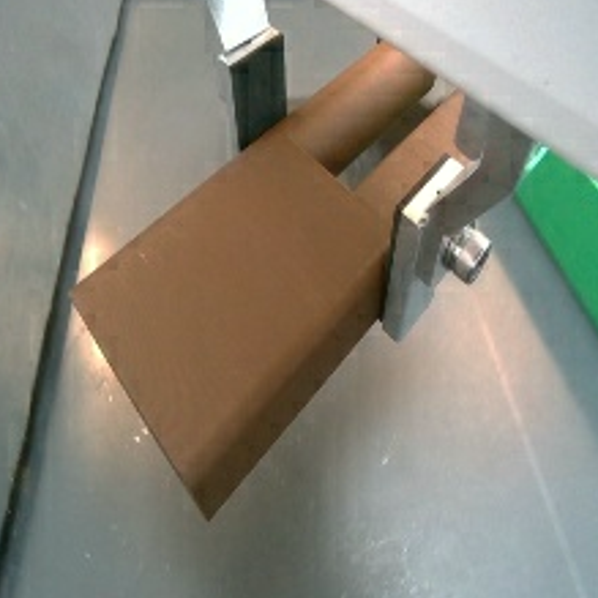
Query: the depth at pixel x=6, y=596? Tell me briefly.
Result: 17.5 cm.
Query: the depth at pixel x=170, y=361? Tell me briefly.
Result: 11.2 cm.
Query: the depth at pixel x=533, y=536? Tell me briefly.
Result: 19.4 cm.
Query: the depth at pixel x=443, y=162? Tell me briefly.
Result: 11.3 cm.
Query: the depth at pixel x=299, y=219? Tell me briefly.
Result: 13.4 cm.
